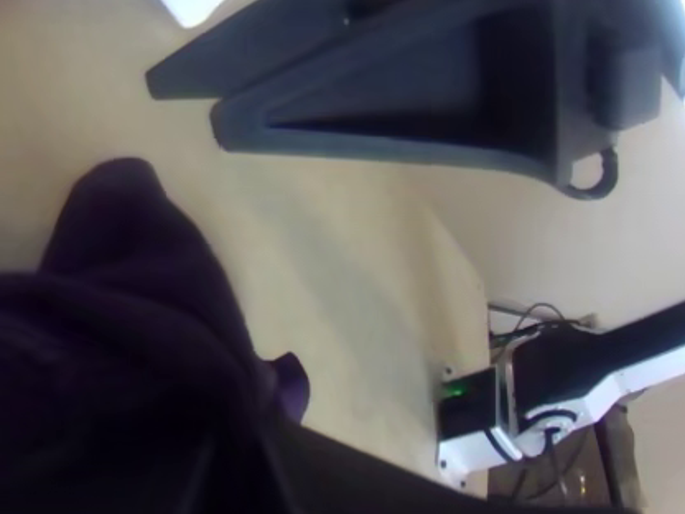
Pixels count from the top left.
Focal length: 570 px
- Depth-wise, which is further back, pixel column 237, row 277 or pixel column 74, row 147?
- Pixel column 237, row 277
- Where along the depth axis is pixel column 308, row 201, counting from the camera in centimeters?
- About 43.5 centimeters
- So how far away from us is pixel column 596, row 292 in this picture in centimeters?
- About 119.0 centimeters
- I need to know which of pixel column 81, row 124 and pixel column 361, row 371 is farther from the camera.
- Pixel column 361, row 371
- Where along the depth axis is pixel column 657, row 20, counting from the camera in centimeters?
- About 18.2 centimeters
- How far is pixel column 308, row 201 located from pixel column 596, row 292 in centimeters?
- About 97.3 centimeters
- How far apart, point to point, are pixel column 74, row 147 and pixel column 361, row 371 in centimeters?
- About 24.8 centimeters
